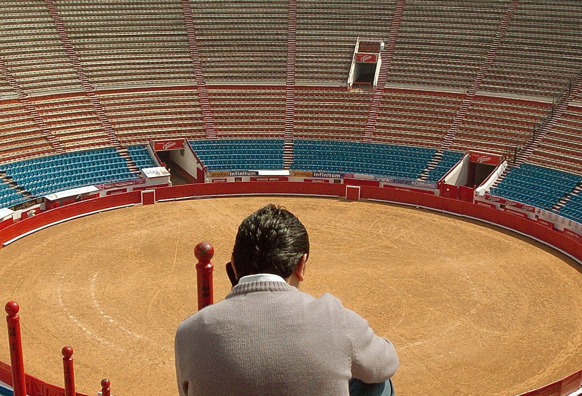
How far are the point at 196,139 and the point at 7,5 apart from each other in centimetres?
1216

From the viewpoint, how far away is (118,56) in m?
42.6

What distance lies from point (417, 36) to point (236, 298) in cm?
4162

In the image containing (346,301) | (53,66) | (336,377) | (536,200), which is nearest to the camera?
(336,377)

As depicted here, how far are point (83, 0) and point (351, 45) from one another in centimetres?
1380

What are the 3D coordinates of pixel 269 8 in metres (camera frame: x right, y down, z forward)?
(-1.11, -9.91, 46.08)

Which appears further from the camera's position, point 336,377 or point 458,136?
point 458,136

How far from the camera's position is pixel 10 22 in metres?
42.2

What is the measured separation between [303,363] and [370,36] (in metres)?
41.7

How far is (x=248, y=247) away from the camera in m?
4.30

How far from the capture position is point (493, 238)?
108ft

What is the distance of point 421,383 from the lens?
21.9 meters

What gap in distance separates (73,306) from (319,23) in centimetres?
2413

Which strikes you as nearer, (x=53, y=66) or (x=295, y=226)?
(x=295, y=226)

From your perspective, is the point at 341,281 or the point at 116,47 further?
the point at 116,47

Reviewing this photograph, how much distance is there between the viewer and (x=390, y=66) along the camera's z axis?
43162 mm

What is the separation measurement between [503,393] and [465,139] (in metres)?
19.1

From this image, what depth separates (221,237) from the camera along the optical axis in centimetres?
3201

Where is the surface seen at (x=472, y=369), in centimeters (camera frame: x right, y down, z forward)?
(462, 437, 2267)

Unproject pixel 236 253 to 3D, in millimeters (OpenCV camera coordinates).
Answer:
(-270, 273, 4332)

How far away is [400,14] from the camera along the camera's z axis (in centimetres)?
4530

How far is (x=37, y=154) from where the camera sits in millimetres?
36961

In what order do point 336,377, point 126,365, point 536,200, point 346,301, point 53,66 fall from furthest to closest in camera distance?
1. point 53,66
2. point 536,200
3. point 346,301
4. point 126,365
5. point 336,377
